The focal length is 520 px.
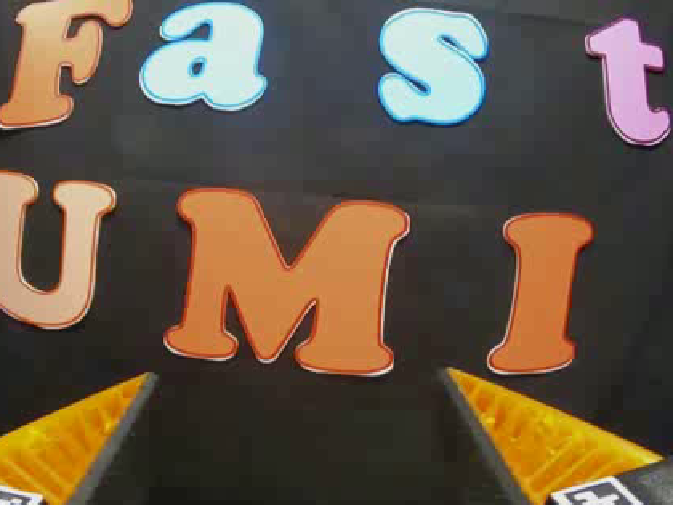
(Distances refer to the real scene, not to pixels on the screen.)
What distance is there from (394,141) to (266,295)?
1.093 feet

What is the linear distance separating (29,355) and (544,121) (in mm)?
995

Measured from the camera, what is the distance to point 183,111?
31.25 inches

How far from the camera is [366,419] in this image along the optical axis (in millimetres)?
791

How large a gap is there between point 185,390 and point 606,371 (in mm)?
694

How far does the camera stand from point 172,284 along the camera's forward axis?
2.593ft

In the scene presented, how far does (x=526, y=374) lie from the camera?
796mm

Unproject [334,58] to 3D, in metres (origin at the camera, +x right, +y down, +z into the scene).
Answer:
(-0.001, -0.356, 0.793)

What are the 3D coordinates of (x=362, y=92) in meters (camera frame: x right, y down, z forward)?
(0.044, -0.287, 0.791)

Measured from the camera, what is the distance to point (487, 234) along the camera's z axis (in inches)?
31.15

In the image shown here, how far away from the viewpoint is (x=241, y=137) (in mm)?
792

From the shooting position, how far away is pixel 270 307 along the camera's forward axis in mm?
787

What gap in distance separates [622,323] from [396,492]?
0.490 meters

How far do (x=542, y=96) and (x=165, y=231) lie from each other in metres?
0.663

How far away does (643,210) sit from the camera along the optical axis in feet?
2.615

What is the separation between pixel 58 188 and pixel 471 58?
74.0 centimetres

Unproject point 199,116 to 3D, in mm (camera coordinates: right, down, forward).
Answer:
(-220, -246, 793)

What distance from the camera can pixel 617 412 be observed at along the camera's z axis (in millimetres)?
805
